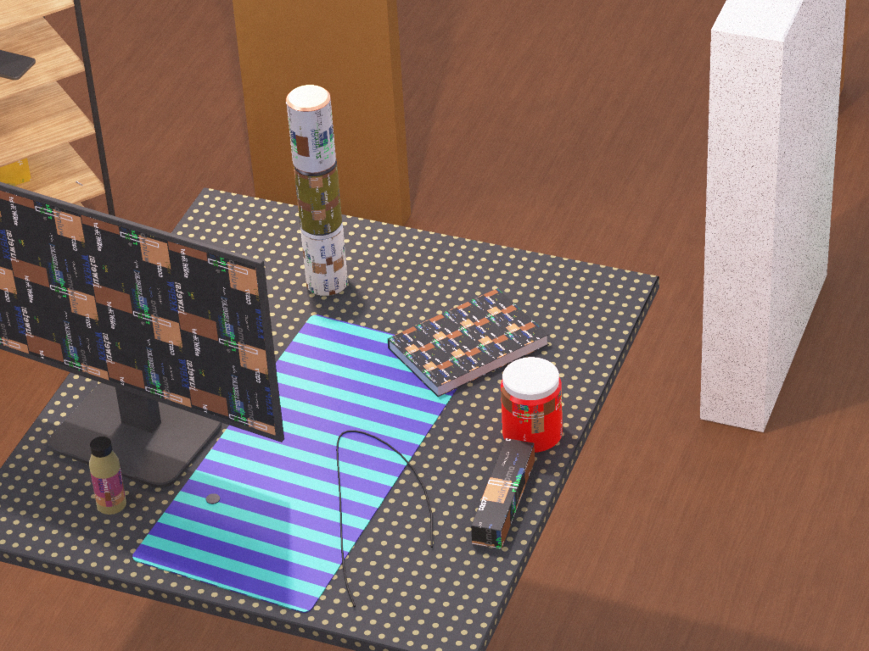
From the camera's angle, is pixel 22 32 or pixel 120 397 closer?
pixel 120 397

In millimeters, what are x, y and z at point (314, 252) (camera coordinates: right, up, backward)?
(-187, 114, -3880)

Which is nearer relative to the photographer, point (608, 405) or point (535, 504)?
point (535, 504)

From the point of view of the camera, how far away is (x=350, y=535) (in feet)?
11.57

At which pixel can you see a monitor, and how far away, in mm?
(137,331), 3552 mm

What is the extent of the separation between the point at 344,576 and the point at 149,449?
399mm

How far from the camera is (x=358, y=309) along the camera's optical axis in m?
3.91

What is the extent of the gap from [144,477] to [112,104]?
230.1 cm

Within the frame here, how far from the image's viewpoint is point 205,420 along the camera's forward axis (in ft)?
12.19

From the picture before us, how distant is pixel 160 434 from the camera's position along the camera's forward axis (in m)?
3.69

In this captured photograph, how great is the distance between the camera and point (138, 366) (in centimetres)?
360.0

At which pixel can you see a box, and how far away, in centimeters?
[502, 493], 352.6 centimeters

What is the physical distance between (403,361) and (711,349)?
1.09 m

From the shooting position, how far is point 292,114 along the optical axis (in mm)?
3719

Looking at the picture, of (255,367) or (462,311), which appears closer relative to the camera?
(255,367)

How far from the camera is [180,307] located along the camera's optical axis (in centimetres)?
347.4

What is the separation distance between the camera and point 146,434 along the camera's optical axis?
145.54 inches

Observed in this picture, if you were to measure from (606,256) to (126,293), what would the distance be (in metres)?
1.93

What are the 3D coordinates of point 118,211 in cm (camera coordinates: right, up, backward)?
(-69.3, 25.0, -546.7)
